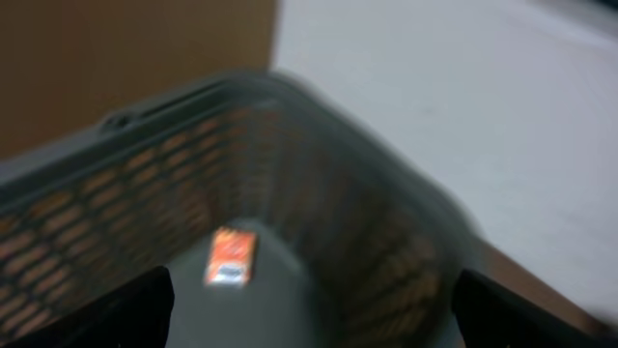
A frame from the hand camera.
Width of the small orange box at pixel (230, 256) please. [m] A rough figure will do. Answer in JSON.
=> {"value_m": 0.06}
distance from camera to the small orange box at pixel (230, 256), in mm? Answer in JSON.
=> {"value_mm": 439}
